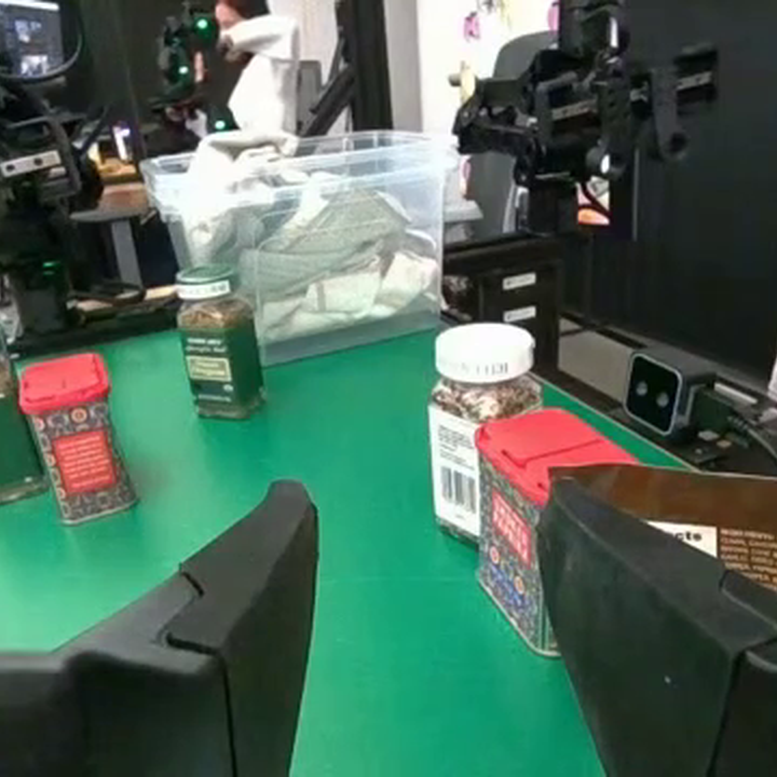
If the camera may only move in a straight line, which of the green-topped jar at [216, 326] or the lid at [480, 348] is the longer trip to bump?

the green-topped jar

If the lid and the green-topped jar were slid sideways until both sat on one line of sight from the camera, which would be hidden behind the other, the lid or the green-topped jar?

the green-topped jar

If you're looking at the green-topped jar in the image and want to look at the lid next, which way do you shift your gaze, right or left?

right

Swiping on a touchscreen showing this image from the lid straight over to the green-topped jar, would the swipe go right or left?

left

